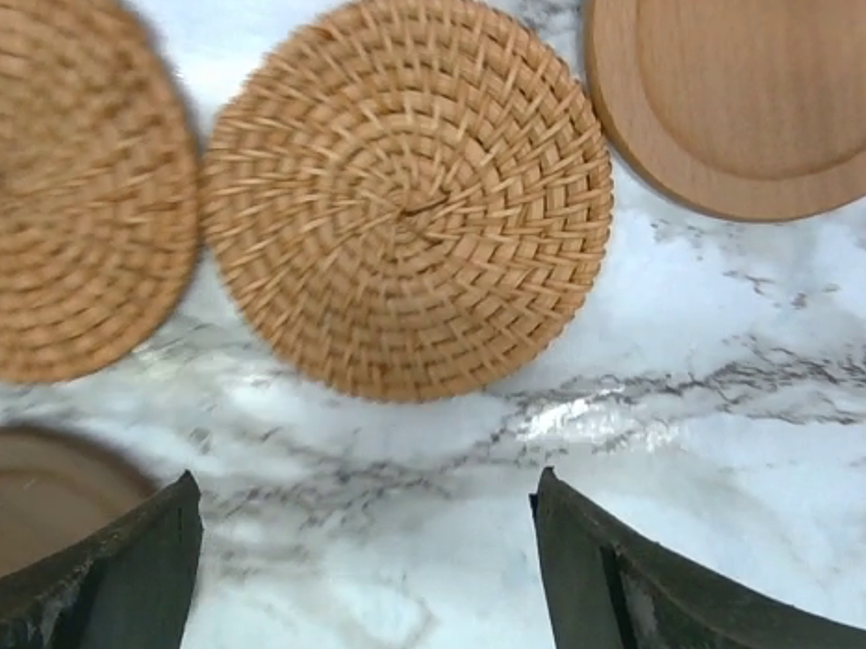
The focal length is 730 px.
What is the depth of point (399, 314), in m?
0.186
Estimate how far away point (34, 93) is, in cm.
17.3
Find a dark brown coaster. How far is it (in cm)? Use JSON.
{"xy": [6, 497], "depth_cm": 21.1}
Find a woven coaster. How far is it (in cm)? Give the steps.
Position in the image: (405, 191)
Opposite edges: (228, 289), (590, 108)
Size in pixels = √((590 − 228)² + (289 − 108)²) = 405 px
Physical size ≈ 9.8 cm
Distance from the camera = focal length × physical size ÷ size in pixels = 730 × 9.8 ÷ 405 = 17.7 cm
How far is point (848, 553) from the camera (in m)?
0.210
